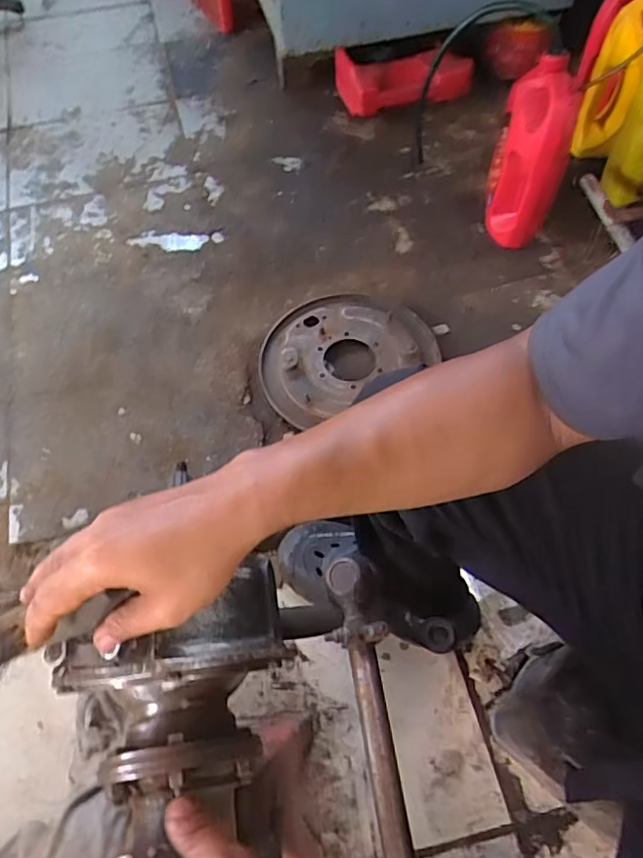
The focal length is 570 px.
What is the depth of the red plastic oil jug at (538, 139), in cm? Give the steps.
Edge pixels: (557, 53), (506, 248)
True size ≈ 33.3 cm
Size in pixels = √((557 − 506)² + (248 − 53)²) = 202 px
Depth = focal length × true size ÷ size in pixels = 570 × 33.3 ÷ 202 = 94.0 cm
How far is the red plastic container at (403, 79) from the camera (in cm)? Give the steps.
Edge pixels: (334, 80), (472, 80)
True size ≈ 26.0 cm
Size in pixels = 472 − 334 = 138 px
Depth = focal length × true size ÷ size in pixels = 570 × 26.0 ÷ 138 = 107.4 cm
